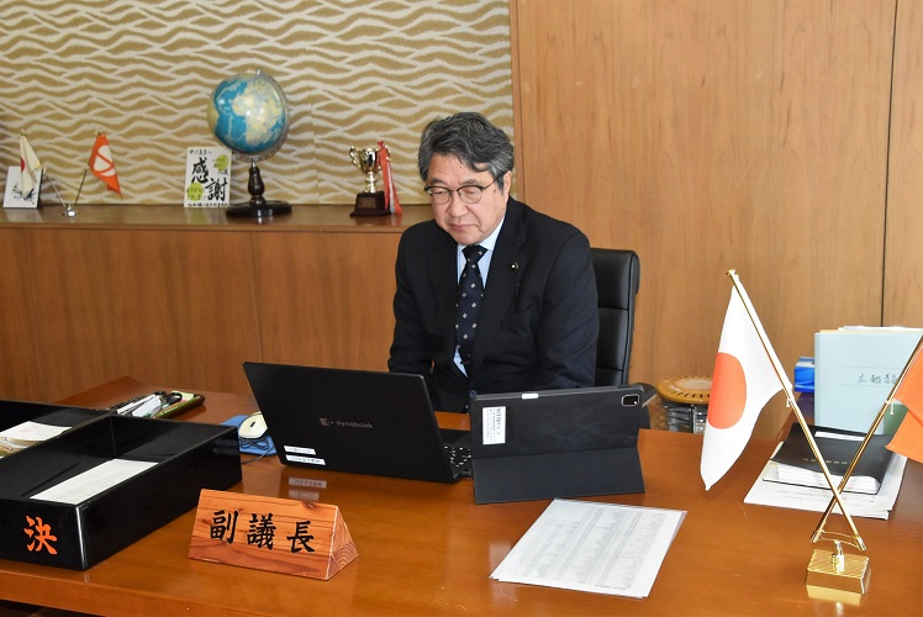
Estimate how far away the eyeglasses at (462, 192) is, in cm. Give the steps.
Endpoints: (424, 189), (490, 186)
Actual span ≈ 14.1 cm
Apparent span = √((490 - 424)² + (189 - 186)²) = 66 px
Focal length ≈ 1080 px
Depth = focal length · actual span / apparent span = 1080 · 14.1 / 66 = 230.7 cm
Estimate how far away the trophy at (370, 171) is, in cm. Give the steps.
Endpoints: (367, 147), (370, 217)
Actual span ≈ 23.0 cm
Apparent span = √((370 - 367)² + (217 - 147)²) = 70 px
Depth = focal length · actual span / apparent span = 1080 · 23.0 / 70 = 354.9 cm
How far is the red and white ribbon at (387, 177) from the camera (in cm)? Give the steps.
Endpoints: (379, 141), (395, 215)
Actual span ≈ 24.5 cm
Apparent span = √((395 - 379)² + (215 - 141)²) = 76 px
Depth = focal length · actual span / apparent span = 1080 · 24.5 / 76 = 348.2 cm
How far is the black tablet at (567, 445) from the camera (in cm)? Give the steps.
Endpoints: (470, 451), (638, 439)
Actual span ≈ 27.8 cm
Apparent span = √((638 - 470)² + (451 - 439)²) = 168 px
Depth = focal length · actual span / apparent span = 1080 · 27.8 / 168 = 178.7 cm
